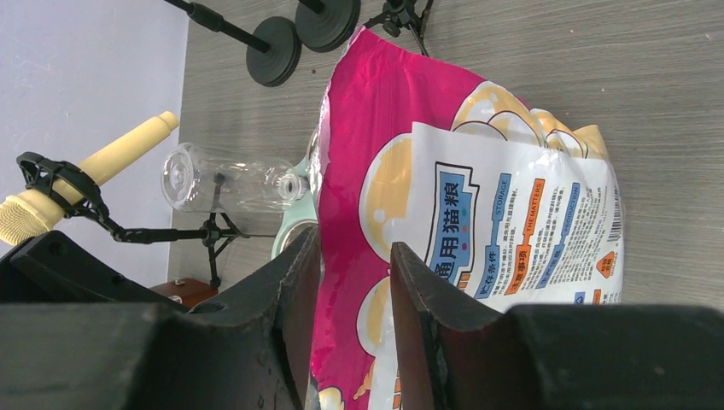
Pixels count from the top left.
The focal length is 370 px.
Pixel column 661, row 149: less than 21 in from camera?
yes
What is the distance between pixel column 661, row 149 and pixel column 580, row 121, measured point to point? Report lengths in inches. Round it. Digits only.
3
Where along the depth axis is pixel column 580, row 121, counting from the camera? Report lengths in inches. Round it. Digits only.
15
